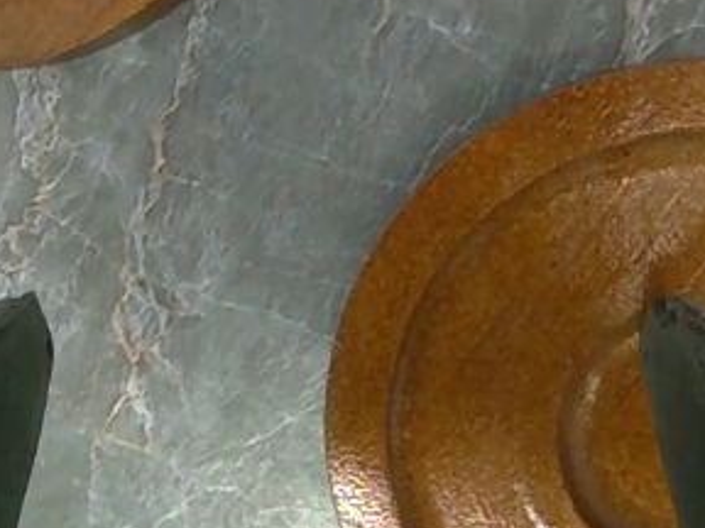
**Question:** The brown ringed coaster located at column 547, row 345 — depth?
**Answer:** Somewhere near 15.4 centimetres.

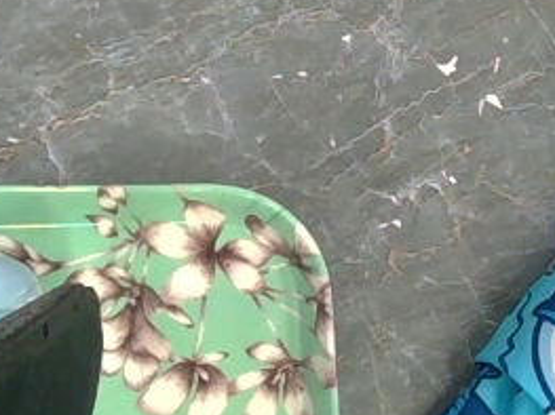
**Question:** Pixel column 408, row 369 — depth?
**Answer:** Somewhere near 36.2 centimetres.

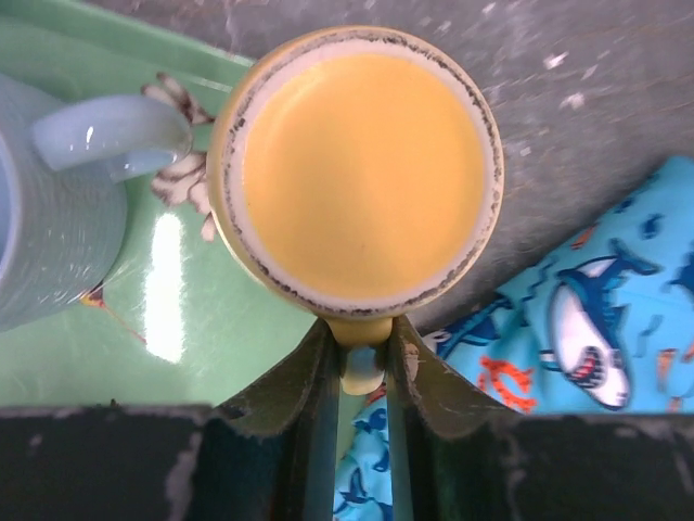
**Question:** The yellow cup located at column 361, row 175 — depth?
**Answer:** Somewhere near 9.2 centimetres.

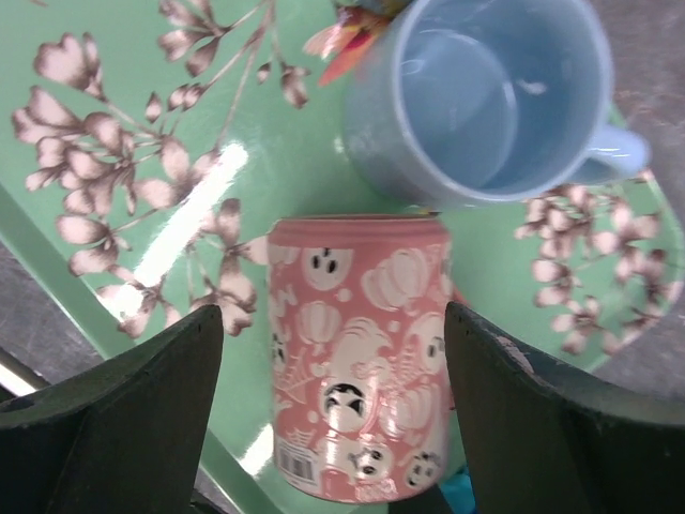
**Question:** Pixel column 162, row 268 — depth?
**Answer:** Somewhere near 25.1 centimetres.

